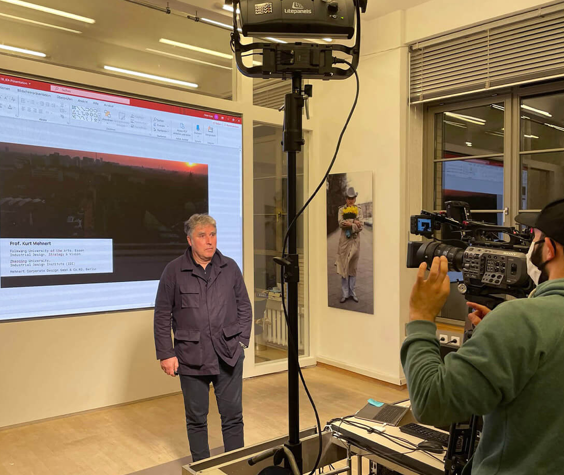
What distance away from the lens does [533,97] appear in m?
3.90

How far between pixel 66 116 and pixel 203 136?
1118mm

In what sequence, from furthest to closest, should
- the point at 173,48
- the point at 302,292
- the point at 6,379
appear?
the point at 302,292, the point at 173,48, the point at 6,379

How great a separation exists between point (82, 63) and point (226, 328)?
2.39 metres

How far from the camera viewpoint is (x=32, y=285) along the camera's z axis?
347 centimetres

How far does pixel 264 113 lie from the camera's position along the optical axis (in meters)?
4.75

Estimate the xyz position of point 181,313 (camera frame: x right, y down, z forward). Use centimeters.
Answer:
(-55, 41, 272)

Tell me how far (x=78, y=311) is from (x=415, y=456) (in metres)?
2.87

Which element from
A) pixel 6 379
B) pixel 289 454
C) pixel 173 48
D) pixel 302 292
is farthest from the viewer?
pixel 302 292

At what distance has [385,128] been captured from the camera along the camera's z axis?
4537 mm

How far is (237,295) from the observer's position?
9.53ft

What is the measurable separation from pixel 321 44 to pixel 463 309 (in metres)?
3.61

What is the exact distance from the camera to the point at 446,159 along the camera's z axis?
14.7ft

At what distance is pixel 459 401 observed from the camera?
0.95 metres

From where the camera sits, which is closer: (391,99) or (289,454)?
(289,454)

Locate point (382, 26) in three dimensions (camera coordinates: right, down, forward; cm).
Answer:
(90, -190, 452)

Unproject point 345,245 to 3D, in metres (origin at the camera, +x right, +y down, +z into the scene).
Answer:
(0.62, 0.08, 4.89)

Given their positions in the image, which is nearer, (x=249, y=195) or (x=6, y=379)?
(x=6, y=379)

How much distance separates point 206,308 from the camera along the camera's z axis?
2716mm

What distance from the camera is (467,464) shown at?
115 cm

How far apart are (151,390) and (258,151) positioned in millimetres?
2335

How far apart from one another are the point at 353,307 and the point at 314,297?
1.78 feet

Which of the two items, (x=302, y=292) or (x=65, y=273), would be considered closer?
(x=65, y=273)
